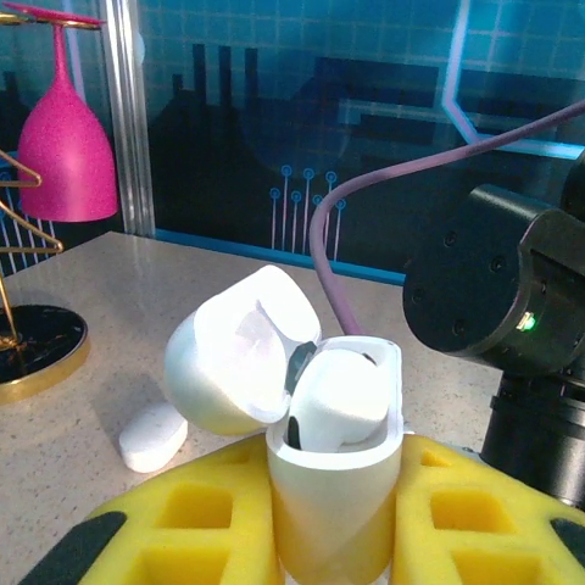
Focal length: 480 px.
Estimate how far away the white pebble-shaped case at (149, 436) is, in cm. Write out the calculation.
Actual span: about 4.3 cm
Endpoints: (132, 419), (171, 458)
Apparent span = sqrt((171 - 132)^2 + (458 - 419)^2) = 55 px
Depth = focal length * actual span / apparent span = 480 * 4.3 / 55 = 37.5 cm
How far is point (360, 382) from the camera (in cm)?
7.3
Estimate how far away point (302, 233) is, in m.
0.781
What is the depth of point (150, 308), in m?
0.580
